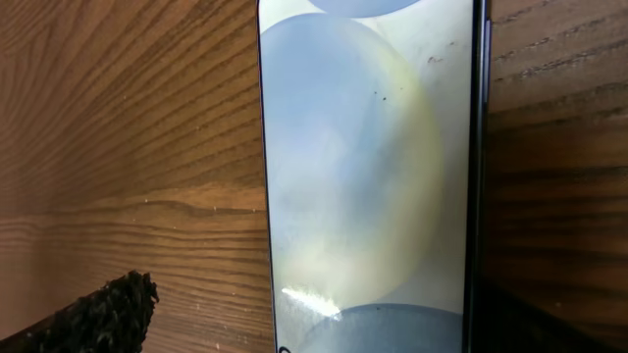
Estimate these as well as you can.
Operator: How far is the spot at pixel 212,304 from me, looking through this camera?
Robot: Roughly 164 mm
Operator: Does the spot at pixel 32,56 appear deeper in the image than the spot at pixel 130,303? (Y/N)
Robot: Y
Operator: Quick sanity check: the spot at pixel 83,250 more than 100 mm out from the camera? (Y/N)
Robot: Y
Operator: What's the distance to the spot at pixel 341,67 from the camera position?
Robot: Roughly 98 mm
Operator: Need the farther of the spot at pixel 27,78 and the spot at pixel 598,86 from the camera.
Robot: The spot at pixel 27,78
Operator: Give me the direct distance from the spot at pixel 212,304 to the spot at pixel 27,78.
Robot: Roughly 224 mm
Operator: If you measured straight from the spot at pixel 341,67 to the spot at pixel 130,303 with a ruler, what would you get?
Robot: Roughly 89 mm
